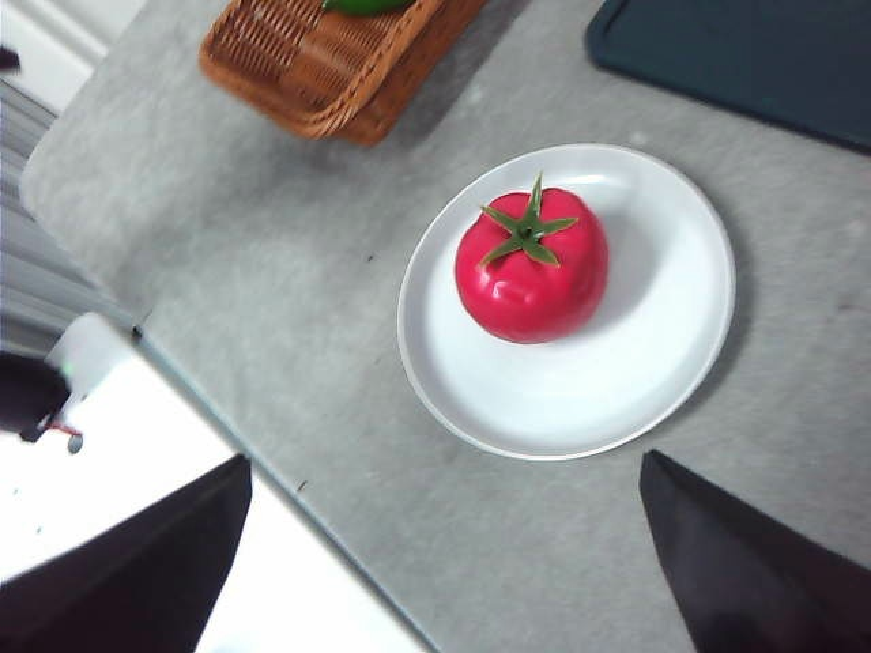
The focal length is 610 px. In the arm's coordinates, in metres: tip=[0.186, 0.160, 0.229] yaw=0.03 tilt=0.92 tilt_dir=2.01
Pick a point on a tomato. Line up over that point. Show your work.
Tomato: at (532, 268)
Where the gripper would land: (645, 558)
Error right in the image: about -0.023 m
Error up in the image: about 0.125 m
Image right, in the arm's axes = (cos(yaw), sin(yaw)) = (cos(0.03), sin(0.03)) = (1.000, 0.030)
Image up, in the arm's axes = (-sin(yaw), cos(yaw)) = (-0.030, 1.000)
Move = error right * image right + error up * image up = -0.023 * (1.000, 0.030) + 0.125 * (-0.030, 1.000) = (-0.027, 0.124) m
Goal = tip + move = (0.186, 0.160) + (-0.027, 0.124) = (0.159, 0.284) m
Distance to move = sqrt((-0.027)^2 + 0.124^2) = 0.127 m
Lined up already (within 0.02 m)? 0.127 >= 0.02, so no
